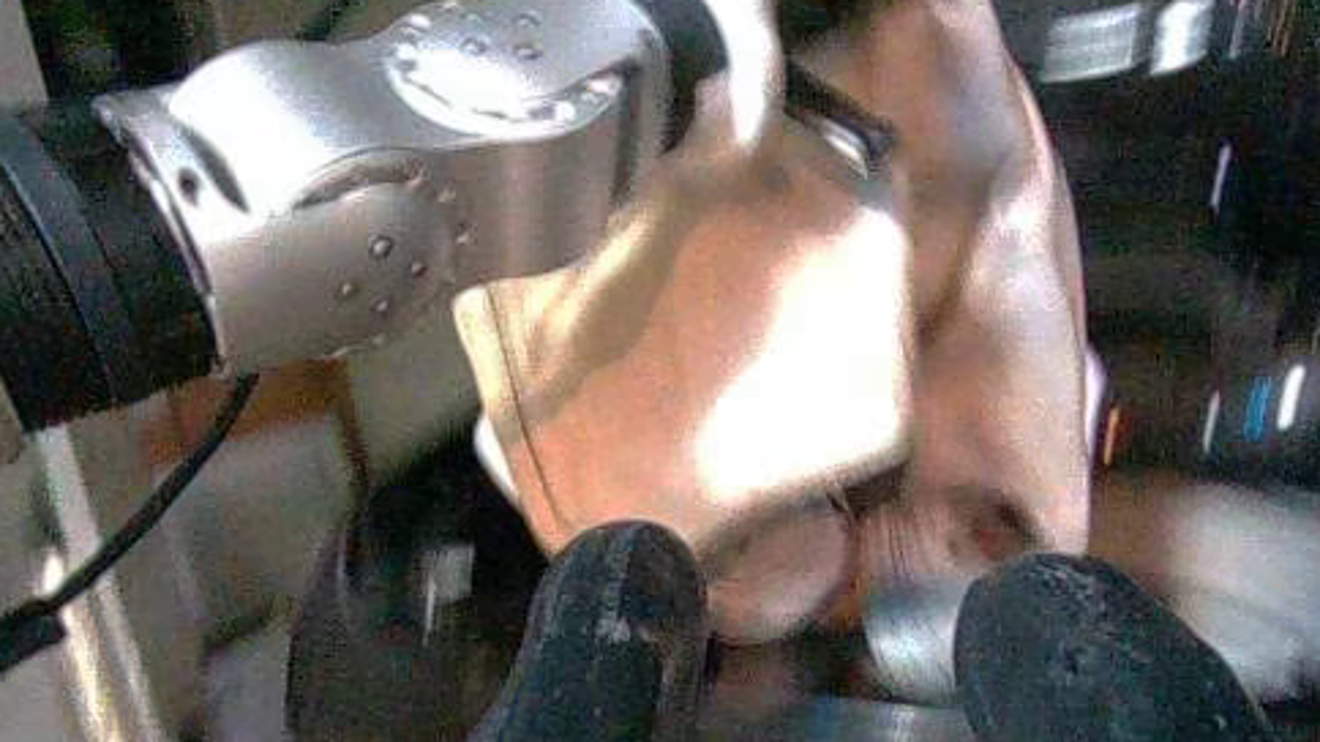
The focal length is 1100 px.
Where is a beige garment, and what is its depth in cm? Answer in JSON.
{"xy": [795, 331], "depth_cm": 32.0}
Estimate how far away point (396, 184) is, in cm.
21.3
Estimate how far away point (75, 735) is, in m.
0.426
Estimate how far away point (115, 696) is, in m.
0.434
